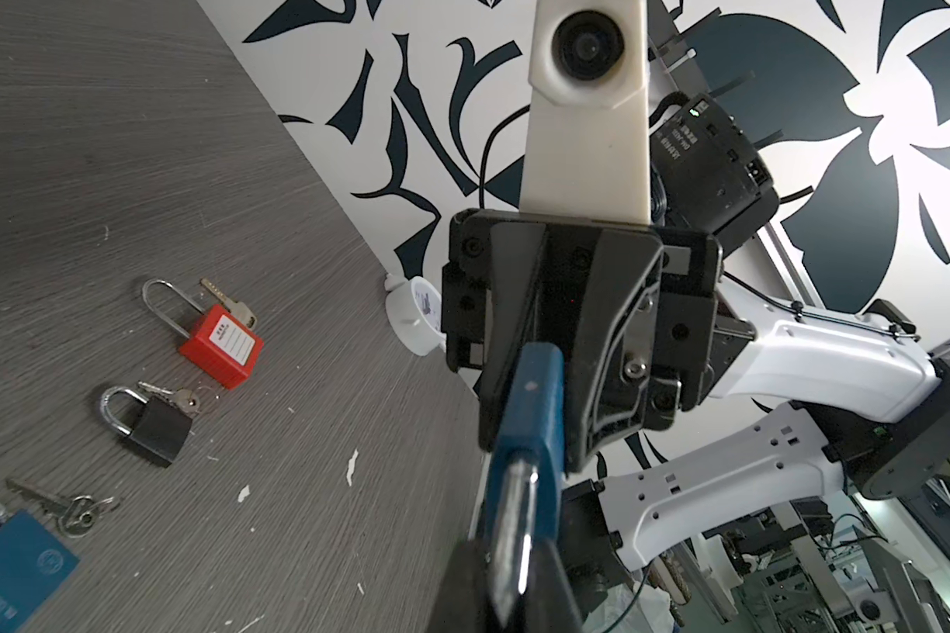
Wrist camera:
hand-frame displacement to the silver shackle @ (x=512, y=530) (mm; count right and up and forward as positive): [+3, +18, -6]
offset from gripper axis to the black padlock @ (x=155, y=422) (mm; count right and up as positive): [-199, -122]
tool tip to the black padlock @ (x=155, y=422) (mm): 294
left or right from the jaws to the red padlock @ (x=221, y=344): left
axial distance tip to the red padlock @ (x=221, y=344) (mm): 249
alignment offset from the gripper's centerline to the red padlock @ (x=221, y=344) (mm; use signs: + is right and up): [-191, -117]
